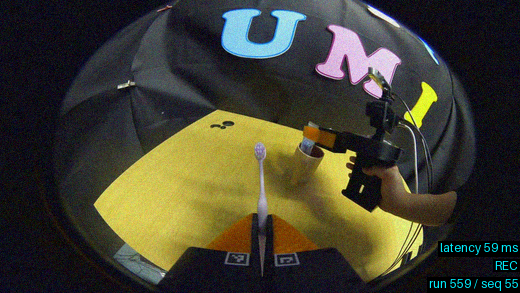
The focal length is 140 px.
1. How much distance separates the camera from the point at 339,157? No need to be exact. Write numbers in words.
five hundred thirty-four millimetres
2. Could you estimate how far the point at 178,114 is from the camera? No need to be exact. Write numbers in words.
six hundred twenty-eight millimetres
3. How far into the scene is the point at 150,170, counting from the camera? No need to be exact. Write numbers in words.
three hundred ten millimetres
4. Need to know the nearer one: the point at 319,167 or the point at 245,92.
the point at 319,167
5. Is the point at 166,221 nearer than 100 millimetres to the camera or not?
no
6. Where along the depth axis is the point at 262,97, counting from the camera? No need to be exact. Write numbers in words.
five hundred ninety millimetres
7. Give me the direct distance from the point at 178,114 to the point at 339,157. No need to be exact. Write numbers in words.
seven hundred ninety-nine millimetres
